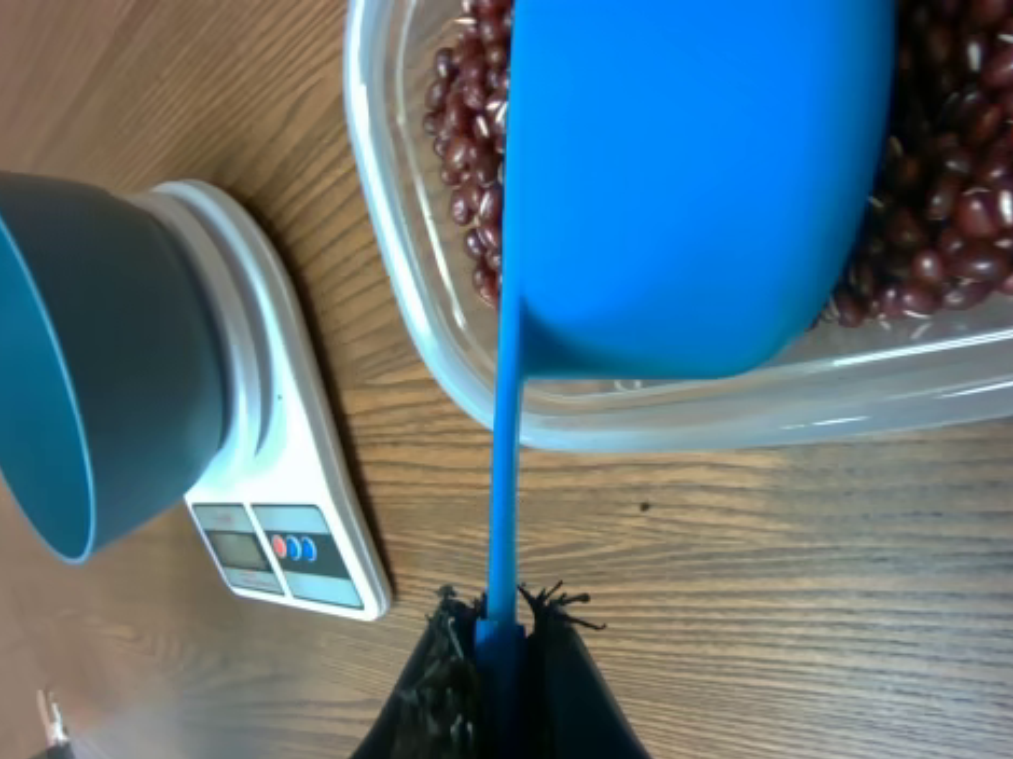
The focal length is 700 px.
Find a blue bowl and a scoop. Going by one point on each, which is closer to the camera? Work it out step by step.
Blue bowl: pixel (85, 346), depth ~ 23.6 cm
Scoop: pixel (697, 119), depth ~ 9.7 cm
Compare the depths: 9.7 < 23.6
Closer: scoop
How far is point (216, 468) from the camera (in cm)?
32.6
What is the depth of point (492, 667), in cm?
7.2
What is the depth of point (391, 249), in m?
0.159
